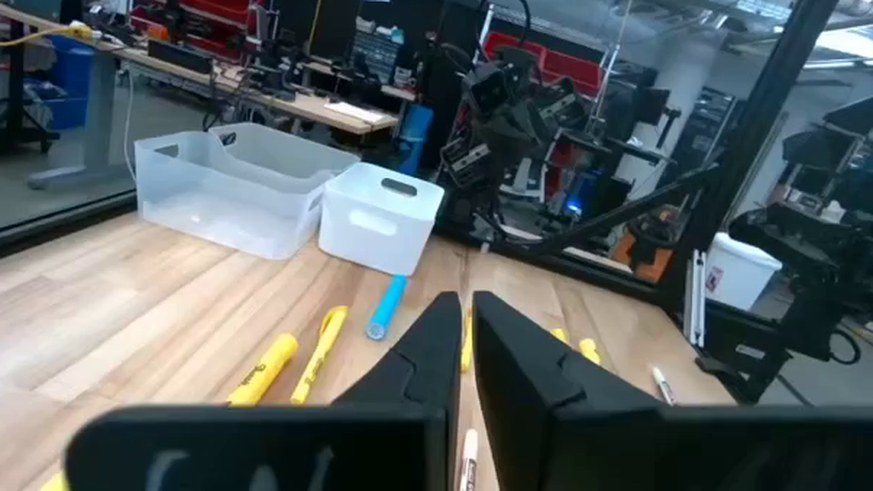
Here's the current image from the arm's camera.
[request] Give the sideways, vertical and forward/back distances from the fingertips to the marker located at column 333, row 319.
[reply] Left: 9.5 cm, down: 16.2 cm, forward: 27.7 cm.
